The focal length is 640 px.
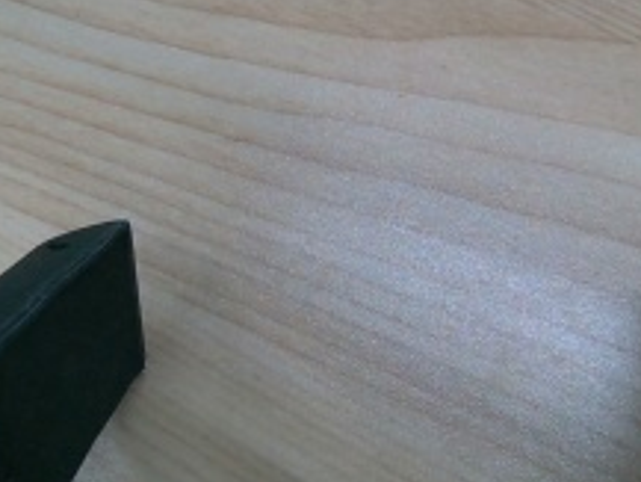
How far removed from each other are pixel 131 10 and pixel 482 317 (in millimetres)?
120

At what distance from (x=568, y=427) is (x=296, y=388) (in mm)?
53

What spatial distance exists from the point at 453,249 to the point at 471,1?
0.227ft

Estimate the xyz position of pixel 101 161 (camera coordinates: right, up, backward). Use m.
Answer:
(-0.051, 0.019, -0.152)

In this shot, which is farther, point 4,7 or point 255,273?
point 4,7

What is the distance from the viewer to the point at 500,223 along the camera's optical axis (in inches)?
5.44

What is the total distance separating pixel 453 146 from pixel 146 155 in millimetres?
71

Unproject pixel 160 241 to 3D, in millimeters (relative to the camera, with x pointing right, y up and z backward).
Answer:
(-35, 0, -143)

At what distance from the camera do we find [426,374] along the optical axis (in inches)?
5.02

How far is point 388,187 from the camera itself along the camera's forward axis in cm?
14.4

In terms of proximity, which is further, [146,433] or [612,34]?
[612,34]

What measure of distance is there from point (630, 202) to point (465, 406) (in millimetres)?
58

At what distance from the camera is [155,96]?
6.23 inches

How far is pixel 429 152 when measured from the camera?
14.6cm

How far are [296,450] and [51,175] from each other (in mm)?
84

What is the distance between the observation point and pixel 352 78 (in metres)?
0.155

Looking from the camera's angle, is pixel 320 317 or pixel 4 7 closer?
pixel 320 317

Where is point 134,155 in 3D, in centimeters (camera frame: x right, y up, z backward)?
(-4.3, 2.0, -15.2)

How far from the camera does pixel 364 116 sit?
0.151m

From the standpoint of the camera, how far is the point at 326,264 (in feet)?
0.451

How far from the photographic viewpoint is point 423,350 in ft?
0.425
